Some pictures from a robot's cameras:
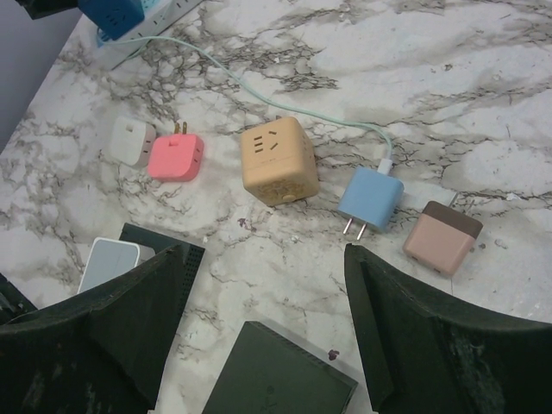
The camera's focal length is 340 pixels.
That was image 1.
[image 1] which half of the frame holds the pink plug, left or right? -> Left
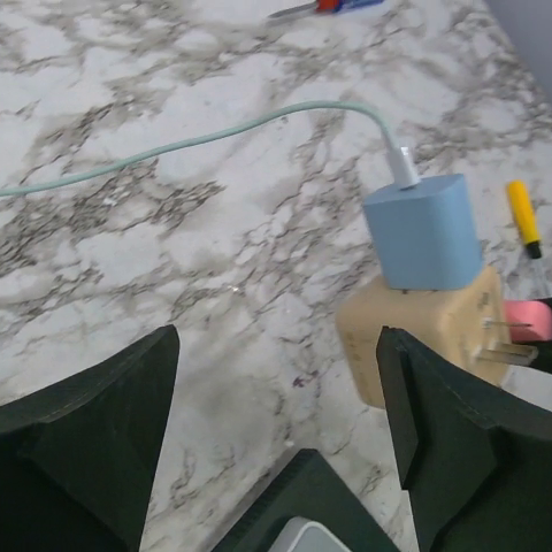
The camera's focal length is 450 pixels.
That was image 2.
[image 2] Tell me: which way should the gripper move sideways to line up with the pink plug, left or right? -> Right
